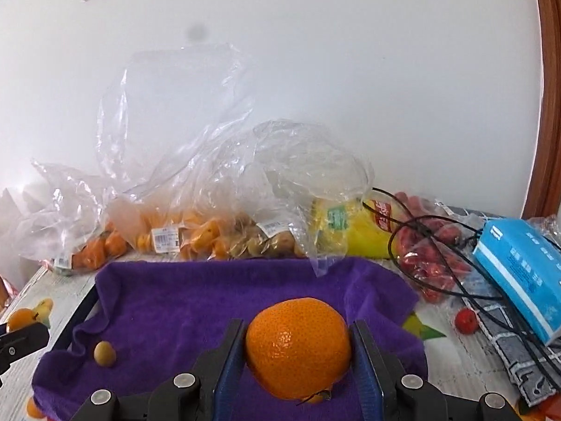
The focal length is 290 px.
Prompt: To group a napkin with the purple towel at column 162, row 314, which side of the photo, left or right, should it be placed on?
Response: left

Prompt: Turning the photo upside down by flipping it top to bottom, on which side would the purple towel at column 162, row 314 appear, right or left?
Response: left

Prompt: Suppose the right side of the image were blacked out. Would the part of the blue tissue box at column 539, row 280 be hidden?
Response: yes

